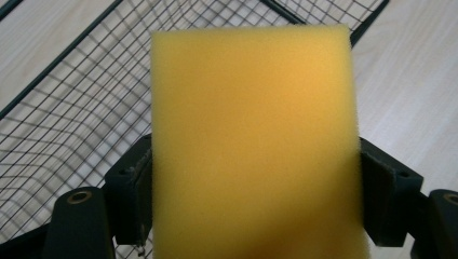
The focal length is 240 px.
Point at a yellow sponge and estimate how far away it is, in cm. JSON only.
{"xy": [254, 140], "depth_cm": 7.5}
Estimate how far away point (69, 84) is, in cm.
23.3
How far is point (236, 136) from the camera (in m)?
0.075
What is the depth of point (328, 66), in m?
0.077
